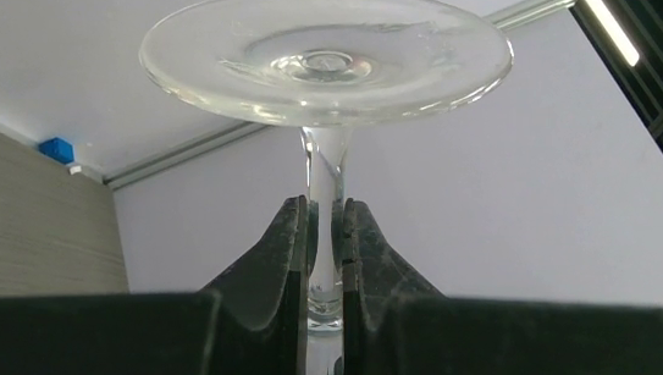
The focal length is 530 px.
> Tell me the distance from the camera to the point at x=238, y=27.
approx. 11.3 cm
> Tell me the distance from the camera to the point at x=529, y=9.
approx. 94.2 cm
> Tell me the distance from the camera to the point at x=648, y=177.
approx. 84.6 cm
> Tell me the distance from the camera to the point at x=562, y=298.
approx. 82.3 cm
